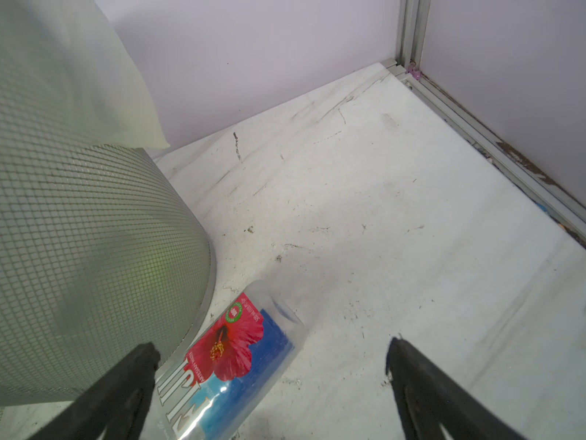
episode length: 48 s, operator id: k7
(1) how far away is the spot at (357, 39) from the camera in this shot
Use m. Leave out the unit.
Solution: 0.433
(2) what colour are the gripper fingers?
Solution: black
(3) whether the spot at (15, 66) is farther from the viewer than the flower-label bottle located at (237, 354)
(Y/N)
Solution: N
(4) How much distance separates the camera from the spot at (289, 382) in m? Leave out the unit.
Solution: 0.224
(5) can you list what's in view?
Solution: there's a mesh bin with a liner, a plastic bottle lying on its side, two gripper fingers, a scuffed white marbled surface and pale walls.
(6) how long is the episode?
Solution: 48 s
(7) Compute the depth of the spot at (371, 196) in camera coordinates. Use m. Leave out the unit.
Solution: 0.304
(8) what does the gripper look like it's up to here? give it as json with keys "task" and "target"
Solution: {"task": "reaching to pick up an item lying down", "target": "clear plastic bottle"}
